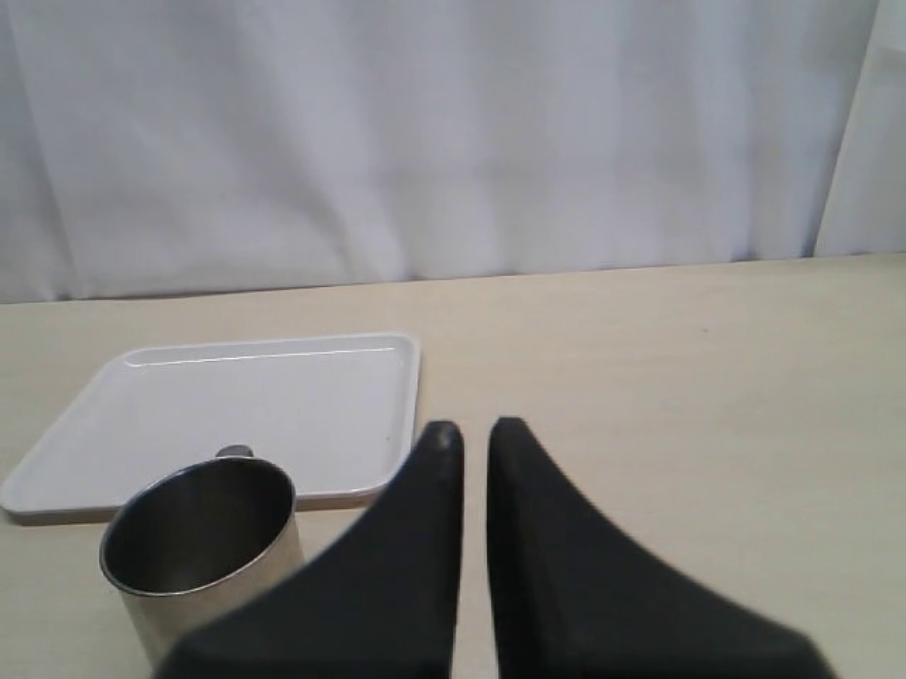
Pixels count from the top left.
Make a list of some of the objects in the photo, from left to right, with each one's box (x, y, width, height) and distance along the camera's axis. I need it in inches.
1. white tray: [0, 334, 419, 184]; 20.8 in
2. white curtain: [0, 0, 876, 301]; 26.3 in
3. metal cup: [99, 446, 204, 220]; 14.0 in

